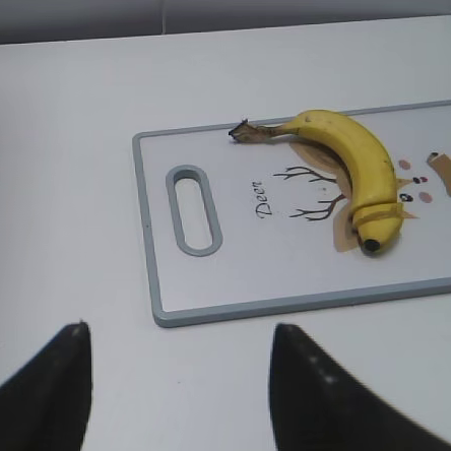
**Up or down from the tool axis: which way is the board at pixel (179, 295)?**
Down

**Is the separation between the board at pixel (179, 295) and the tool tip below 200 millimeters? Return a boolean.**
False

